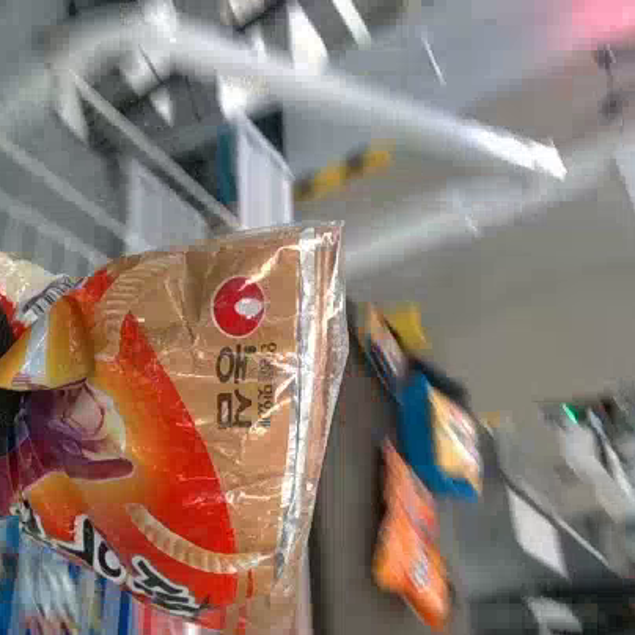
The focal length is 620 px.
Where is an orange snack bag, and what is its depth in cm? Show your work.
Location: (411, 569)
Edges: (388, 442), (416, 615)
Apparent size = sqrt((416 - 388)^2 + (615 - 442)^2) = 175 px
Real size: about 34.7 cm
Distance from the camera = focal length * real size / apparent size = 620 * 34.7 / 175 = 122.9 cm
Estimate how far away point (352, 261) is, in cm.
49.2
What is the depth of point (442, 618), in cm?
121.8
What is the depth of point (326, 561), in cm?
102.1
